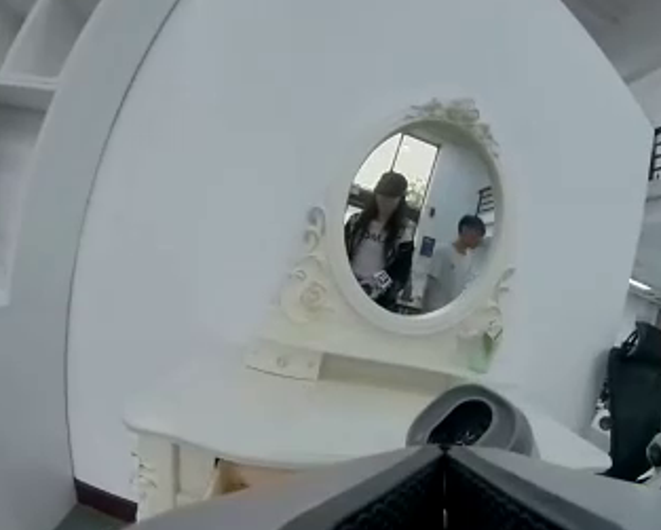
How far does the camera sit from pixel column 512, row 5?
about 80.0 cm
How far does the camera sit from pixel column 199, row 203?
about 87.1 cm
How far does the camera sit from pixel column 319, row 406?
about 61.9 cm
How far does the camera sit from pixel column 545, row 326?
about 79.0 cm
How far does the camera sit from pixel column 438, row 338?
about 81.0 cm
